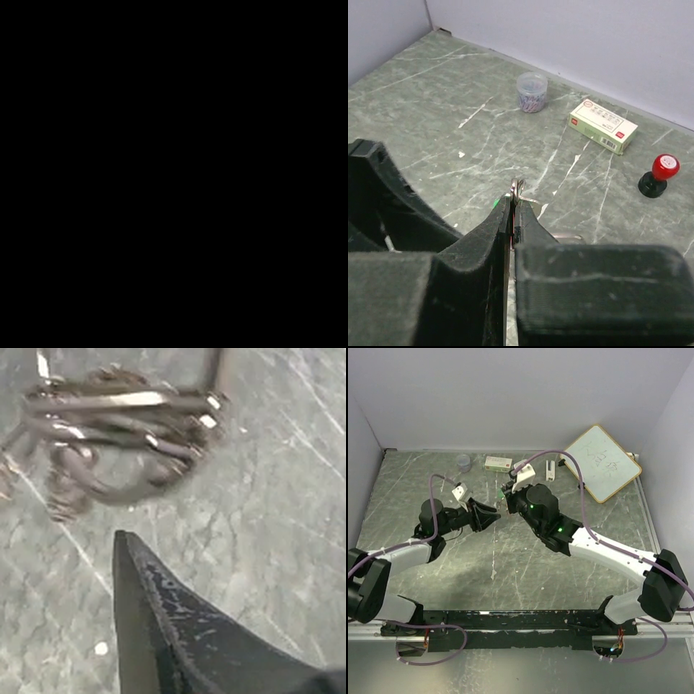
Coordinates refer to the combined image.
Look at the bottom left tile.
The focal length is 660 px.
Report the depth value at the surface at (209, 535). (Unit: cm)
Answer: 42.4cm
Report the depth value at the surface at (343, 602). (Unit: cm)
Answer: 44.0cm
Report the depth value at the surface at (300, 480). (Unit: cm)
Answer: 49.4cm
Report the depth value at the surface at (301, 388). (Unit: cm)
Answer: 56.5cm
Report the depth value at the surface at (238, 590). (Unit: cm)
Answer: 40.9cm
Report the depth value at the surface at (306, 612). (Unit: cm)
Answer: 42.2cm
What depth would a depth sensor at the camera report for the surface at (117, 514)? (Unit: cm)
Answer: 40.1cm
